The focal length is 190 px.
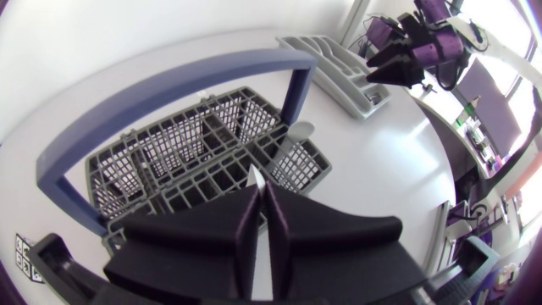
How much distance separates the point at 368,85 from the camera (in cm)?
52.6

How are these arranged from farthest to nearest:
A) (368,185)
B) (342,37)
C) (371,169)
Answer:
(342,37)
(371,169)
(368,185)

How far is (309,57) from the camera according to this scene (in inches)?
5.49

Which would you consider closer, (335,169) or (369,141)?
(335,169)

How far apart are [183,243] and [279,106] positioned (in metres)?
0.394

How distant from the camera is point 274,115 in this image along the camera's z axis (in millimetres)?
218

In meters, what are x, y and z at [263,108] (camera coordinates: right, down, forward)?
(0.001, -0.036, 0.228)

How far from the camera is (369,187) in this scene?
1.095 feet

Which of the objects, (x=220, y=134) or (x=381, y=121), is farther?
(x=381, y=121)

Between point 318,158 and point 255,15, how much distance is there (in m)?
0.693

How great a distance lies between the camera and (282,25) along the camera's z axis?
0.803 meters

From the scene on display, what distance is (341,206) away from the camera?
0.977 ft

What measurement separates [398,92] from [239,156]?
2.694ft

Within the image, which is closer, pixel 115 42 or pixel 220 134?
pixel 220 134

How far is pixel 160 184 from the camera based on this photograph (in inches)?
5.67

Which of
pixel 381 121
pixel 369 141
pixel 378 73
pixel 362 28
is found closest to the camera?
pixel 378 73

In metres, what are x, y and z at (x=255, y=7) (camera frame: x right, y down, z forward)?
(-0.030, -0.509, 0.622)

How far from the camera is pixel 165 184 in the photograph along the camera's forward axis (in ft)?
0.463

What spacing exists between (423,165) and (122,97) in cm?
65.0

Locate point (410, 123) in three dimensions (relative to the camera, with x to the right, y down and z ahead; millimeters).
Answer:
(529, -54, 541)

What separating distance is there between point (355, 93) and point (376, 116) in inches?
3.81

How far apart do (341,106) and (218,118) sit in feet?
1.251

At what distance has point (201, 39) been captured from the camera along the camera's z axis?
0.550m
